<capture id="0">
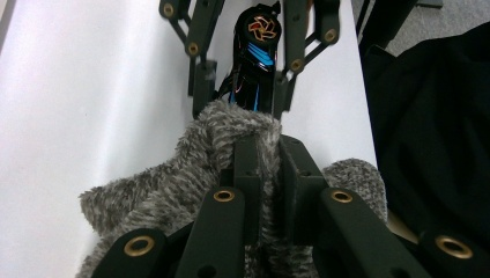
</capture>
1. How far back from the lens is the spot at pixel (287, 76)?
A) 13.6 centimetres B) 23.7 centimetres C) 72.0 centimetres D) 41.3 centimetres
A
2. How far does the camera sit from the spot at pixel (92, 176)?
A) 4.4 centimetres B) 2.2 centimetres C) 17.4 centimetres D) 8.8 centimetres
C
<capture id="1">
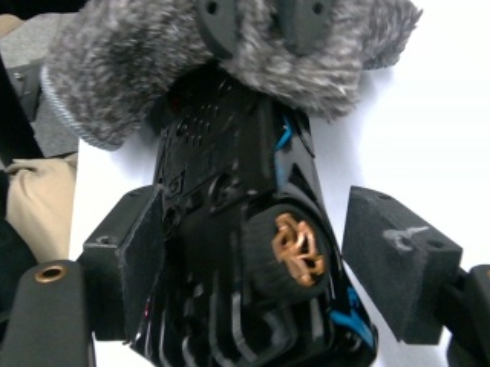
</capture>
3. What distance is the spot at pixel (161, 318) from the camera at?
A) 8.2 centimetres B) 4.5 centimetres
A
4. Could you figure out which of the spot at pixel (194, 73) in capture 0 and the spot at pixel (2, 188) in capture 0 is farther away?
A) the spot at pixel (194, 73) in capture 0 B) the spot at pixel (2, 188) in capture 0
B
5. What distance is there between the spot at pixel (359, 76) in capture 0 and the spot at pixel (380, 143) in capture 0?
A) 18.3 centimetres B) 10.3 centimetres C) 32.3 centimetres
B
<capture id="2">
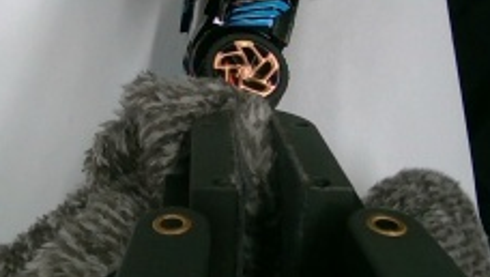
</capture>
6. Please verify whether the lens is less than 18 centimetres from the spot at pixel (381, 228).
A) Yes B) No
A
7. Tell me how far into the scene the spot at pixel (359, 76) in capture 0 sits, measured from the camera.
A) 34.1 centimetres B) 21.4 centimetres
B
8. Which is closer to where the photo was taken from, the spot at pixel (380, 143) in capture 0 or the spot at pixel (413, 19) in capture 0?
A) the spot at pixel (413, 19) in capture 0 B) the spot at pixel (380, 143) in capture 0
B
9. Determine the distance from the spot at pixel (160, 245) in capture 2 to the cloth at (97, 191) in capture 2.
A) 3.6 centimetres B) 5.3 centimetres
A
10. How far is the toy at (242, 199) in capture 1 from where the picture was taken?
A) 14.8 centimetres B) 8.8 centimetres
B
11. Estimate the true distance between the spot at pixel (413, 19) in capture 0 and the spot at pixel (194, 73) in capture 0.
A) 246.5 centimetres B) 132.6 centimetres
B
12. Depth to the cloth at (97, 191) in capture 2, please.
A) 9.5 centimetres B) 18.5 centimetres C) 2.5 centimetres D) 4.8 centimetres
A
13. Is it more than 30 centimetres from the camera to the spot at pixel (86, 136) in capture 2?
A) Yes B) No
B
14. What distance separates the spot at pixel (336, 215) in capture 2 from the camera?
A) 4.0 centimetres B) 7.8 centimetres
B
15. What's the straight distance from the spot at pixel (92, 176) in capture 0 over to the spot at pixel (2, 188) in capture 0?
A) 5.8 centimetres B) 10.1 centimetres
A
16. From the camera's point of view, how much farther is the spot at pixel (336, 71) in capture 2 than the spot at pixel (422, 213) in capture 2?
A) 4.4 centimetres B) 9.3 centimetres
B
